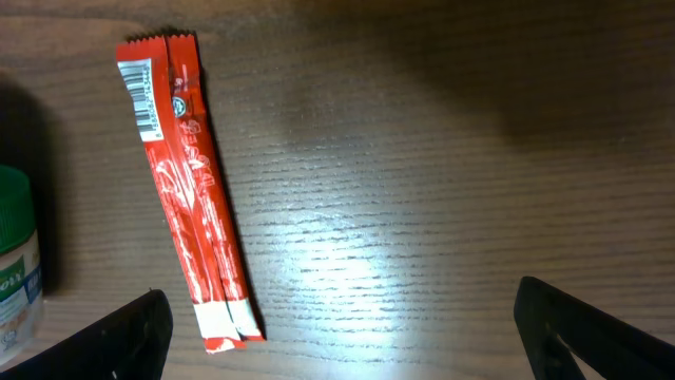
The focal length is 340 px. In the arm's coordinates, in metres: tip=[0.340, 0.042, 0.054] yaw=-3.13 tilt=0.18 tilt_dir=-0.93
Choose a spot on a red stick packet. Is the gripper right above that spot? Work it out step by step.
Red stick packet: pixel (158, 61)
Going straight down, the gripper lands at: (350, 224)
Offset right in the picture ≈ -0.077 m
Offset up in the picture ≈ 0.070 m
Picture right, in the arm's axes = (cos(yaw), sin(yaw)) = (cos(-3.13), sin(-3.13)) = (-1.000, -0.012)
Picture up, in the arm's axes = (-sin(yaw), cos(yaw)) = (0.012, -1.000)
Move = offset right × picture right + offset up × picture up = -0.077 × (-1.000, -0.012) + 0.070 × (0.012, -1.000) = (0.078, -0.069) m
Target = tip + move = (0.340, 0.042) + (0.078, -0.069) = (0.418, -0.027) m
Distance to move = √(0.078² + (-0.069)²) = 0.104 m
Lined up (within 0.02 m)? 0.104 ≥ 0.02, so no
